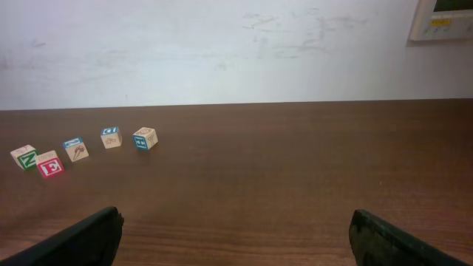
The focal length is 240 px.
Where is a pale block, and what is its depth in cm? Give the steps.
Position in the image: (75, 146)
Opposite edges: (71, 140), (79, 159)
Size in the image = √((79 − 71)² + (159 − 140)²) = 21 px
Actual size ≈ 3.8 cm
Distance from the camera = focal length × actual size / size in the image = 240 × 3.8 / 21 = 43.4 cm
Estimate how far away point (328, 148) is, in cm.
42.7
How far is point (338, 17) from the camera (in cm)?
51.5
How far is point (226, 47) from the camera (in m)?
0.565
